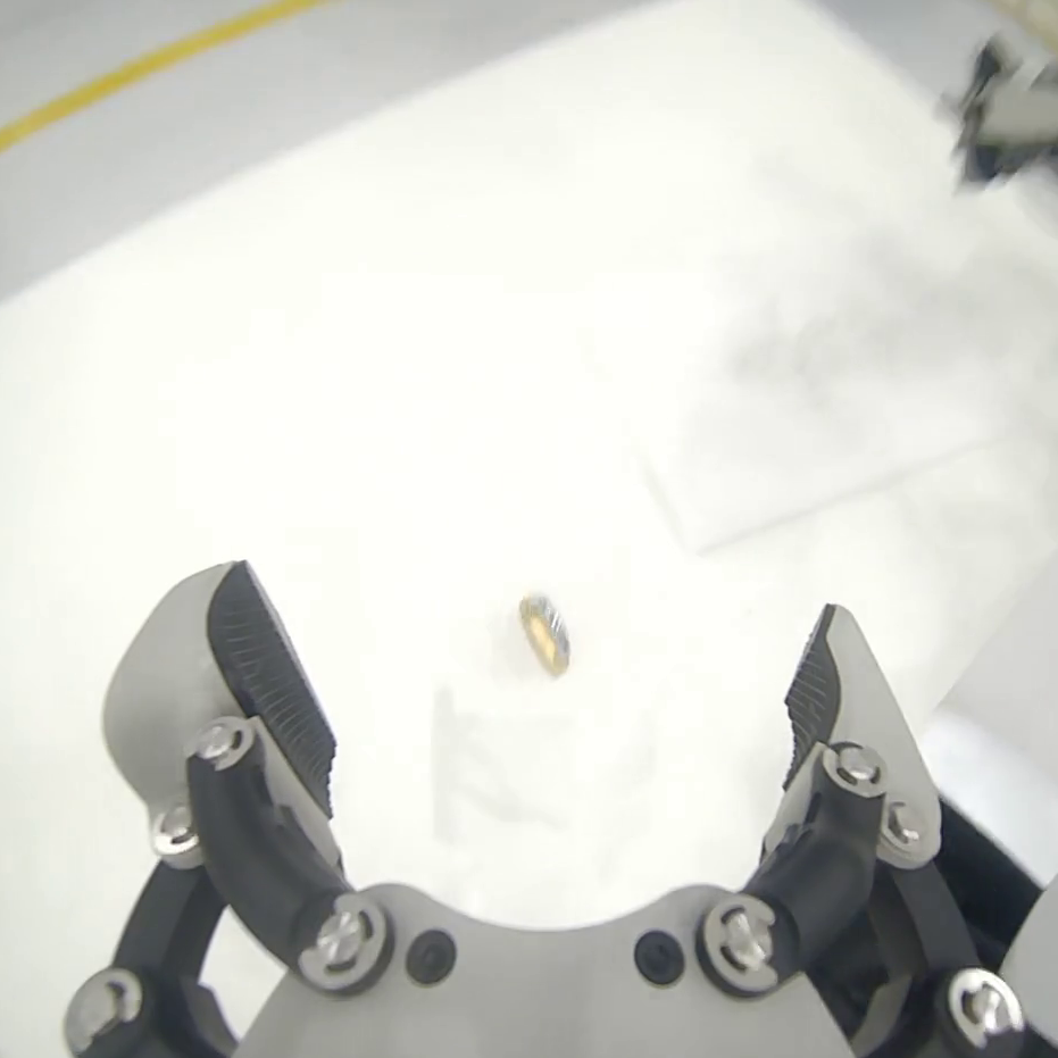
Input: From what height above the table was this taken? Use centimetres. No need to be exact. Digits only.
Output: 32
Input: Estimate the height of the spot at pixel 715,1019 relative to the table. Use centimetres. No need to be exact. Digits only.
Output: 25
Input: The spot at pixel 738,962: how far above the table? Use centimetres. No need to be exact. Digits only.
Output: 25
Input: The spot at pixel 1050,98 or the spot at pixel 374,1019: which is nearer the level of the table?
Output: spot at pixel 1050,98
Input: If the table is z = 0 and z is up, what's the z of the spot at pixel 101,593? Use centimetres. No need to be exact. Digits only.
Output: 0
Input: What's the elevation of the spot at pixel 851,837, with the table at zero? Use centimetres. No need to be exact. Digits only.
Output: 24
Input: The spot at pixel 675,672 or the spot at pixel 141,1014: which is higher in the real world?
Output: spot at pixel 141,1014
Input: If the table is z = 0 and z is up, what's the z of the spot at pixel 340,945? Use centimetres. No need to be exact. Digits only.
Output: 25
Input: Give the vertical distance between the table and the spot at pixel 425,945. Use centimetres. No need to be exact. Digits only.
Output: 25
